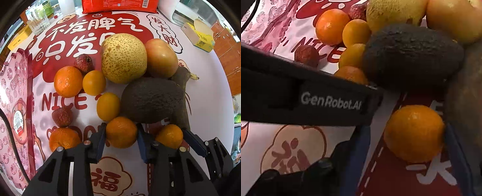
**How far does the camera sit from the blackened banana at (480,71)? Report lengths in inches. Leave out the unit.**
5.1

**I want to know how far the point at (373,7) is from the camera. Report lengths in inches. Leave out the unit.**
6.8

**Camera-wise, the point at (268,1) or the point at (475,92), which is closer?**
point at (475,92)

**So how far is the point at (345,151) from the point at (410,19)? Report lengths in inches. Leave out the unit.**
5.2

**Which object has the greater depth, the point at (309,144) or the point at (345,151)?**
point at (309,144)

